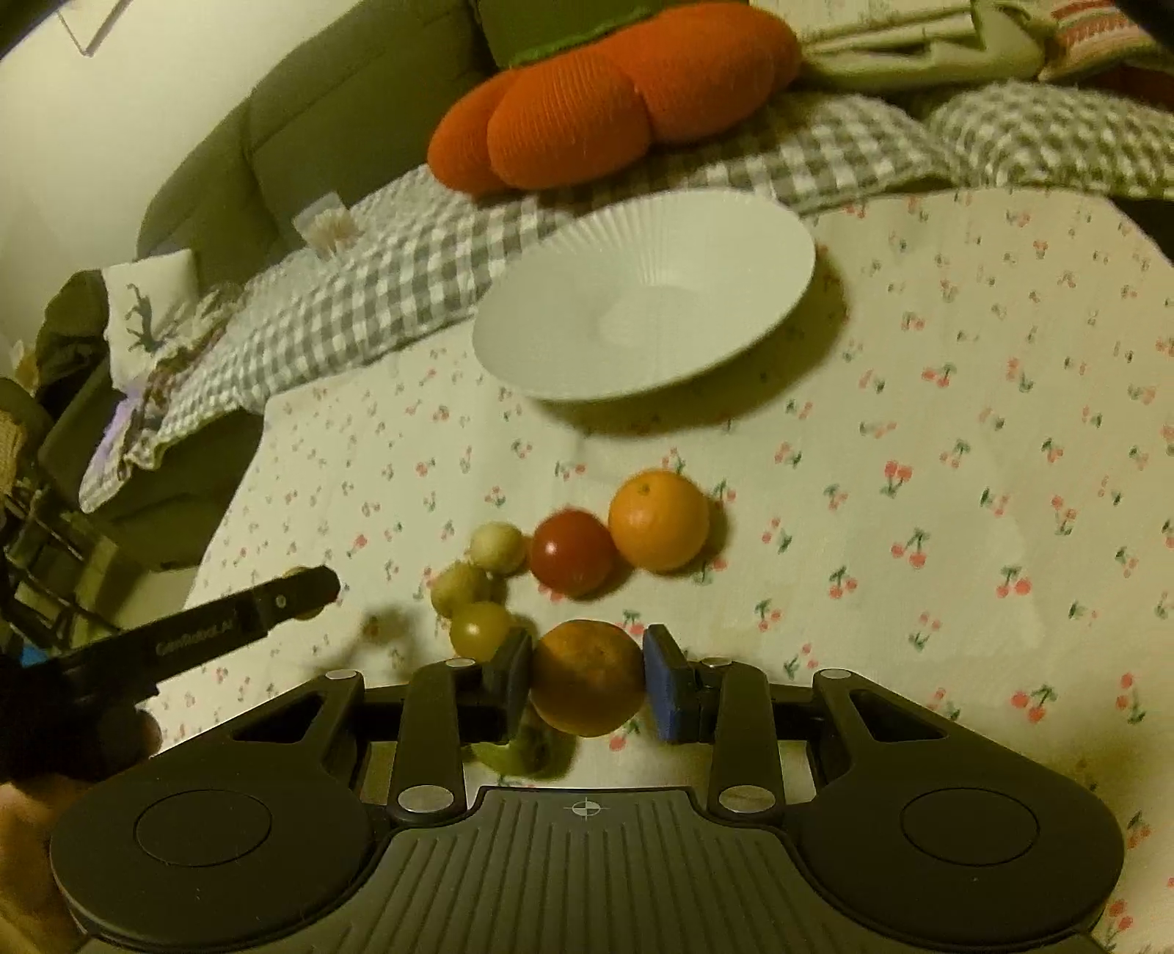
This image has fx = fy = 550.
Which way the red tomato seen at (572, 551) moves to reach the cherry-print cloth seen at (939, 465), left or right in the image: right.
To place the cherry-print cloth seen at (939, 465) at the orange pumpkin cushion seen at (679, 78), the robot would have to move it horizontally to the left in the image.
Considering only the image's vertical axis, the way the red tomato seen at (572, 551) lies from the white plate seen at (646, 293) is down.
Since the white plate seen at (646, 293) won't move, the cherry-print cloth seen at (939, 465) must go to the left in the image to meet it.
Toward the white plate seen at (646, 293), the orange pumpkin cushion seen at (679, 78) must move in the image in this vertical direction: down.
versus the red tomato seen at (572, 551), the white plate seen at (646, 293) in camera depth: farther
